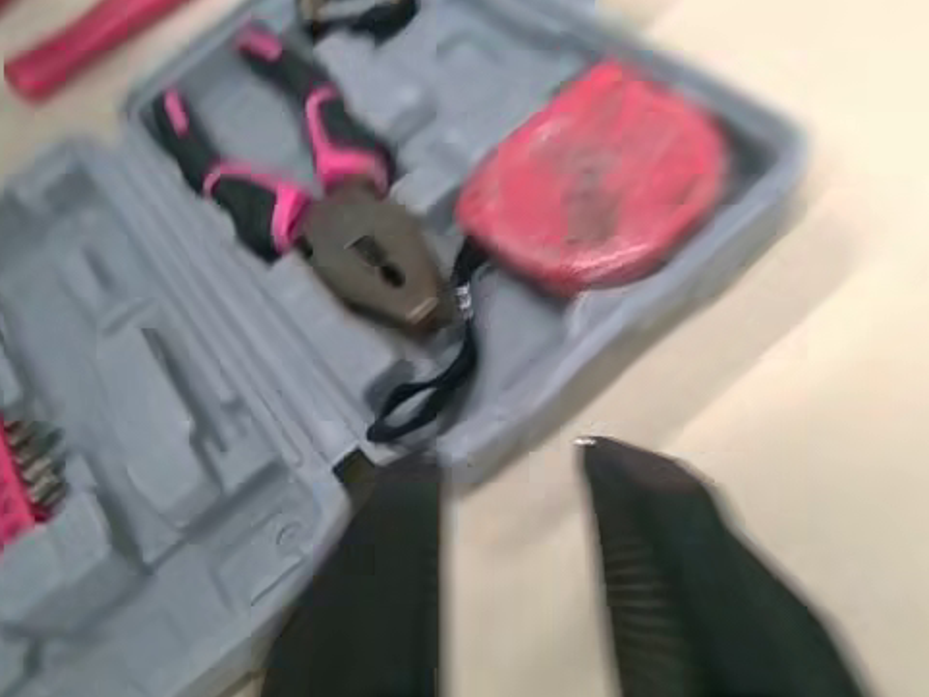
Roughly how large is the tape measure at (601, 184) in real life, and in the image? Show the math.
True size ~ 6.3 cm
Endpoints: (515, 271), (686, 100)
Apparent size = sqrt((686 - 515)**2 + (271 - 100)**2) = 242 px
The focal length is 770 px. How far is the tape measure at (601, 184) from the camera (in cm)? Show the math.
Depth = focal length * true size / apparent size = 770 * 6.3 / 242 = 20.0 cm
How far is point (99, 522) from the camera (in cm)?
19.3
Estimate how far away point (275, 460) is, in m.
0.19
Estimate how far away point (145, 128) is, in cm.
27.8
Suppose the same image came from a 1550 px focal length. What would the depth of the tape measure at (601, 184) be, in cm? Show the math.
Depth = focal length * true size / apparent size = 1550 * 6.3 / 242 = 40.4 cm
